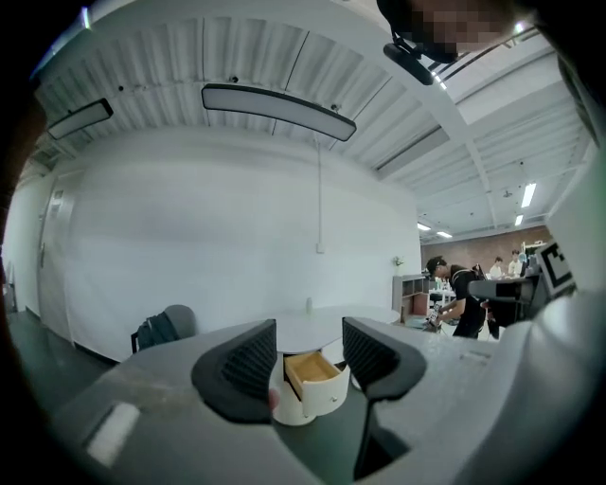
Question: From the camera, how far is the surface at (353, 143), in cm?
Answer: 143.1

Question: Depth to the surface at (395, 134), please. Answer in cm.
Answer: 117.5

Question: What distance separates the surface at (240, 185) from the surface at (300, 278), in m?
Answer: 0.993

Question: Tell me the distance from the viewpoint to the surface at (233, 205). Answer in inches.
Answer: 43.3

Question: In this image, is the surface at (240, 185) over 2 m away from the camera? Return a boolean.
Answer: False

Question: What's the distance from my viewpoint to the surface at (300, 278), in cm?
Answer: 124.6

